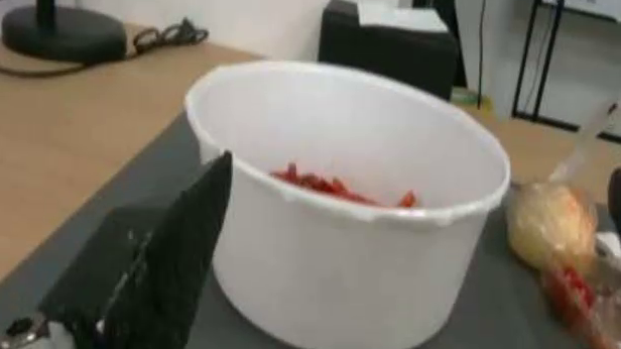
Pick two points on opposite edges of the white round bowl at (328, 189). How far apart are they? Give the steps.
Physical span ≈ 21.7 cm
Endpoints: (273, 335), (372, 75)
Apparent span = √((372 - 273)² + (335 - 75)²) = 278 px
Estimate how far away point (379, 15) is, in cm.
70.7
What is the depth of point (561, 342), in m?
0.375
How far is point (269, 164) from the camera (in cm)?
45.0
